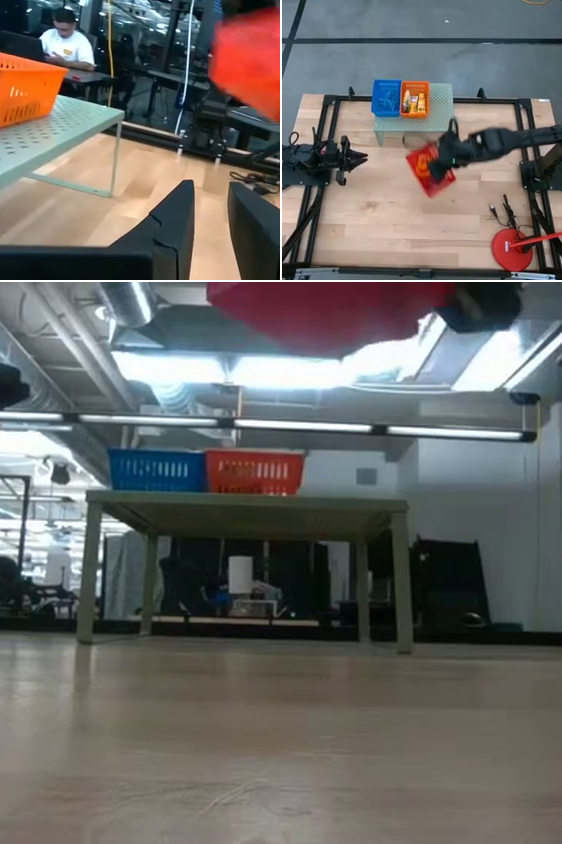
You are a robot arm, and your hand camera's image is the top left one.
what depth is the surface at column 79, row 85 at
2.21 metres
How far back from the lens is the person seen at column 69, row 38?
2.72 metres
Tell me the distance from the camera to the surface at column 234, row 270.
0.37 metres
Compute the norm of the vector from the surface at column 185, row 174 to the person seen at column 69, row 38.
2.41 metres
